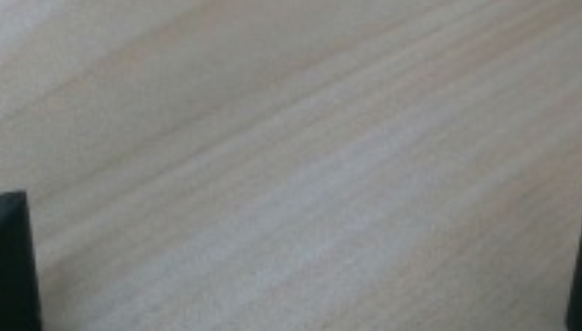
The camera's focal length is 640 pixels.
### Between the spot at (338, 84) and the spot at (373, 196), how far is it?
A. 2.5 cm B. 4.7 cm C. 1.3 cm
A.

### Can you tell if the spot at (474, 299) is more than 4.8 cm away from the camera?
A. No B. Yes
B.

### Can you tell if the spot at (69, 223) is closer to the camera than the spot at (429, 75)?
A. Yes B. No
A.

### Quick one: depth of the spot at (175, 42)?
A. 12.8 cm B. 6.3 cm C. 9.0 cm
A.

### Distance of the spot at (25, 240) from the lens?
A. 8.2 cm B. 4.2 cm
A.

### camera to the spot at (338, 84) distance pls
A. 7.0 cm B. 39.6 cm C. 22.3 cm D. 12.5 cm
D.

